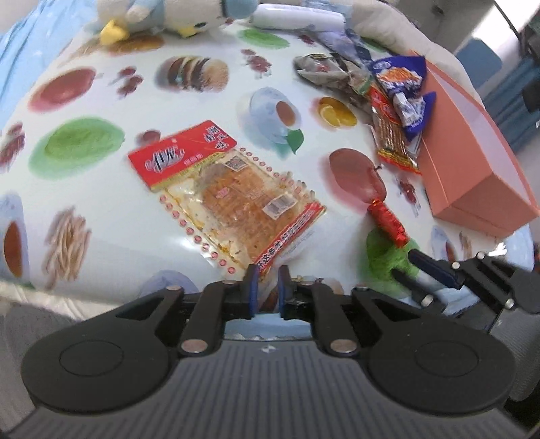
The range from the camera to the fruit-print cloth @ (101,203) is 178 mm.
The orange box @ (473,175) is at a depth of 254 mm.
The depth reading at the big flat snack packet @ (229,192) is 222 mm.
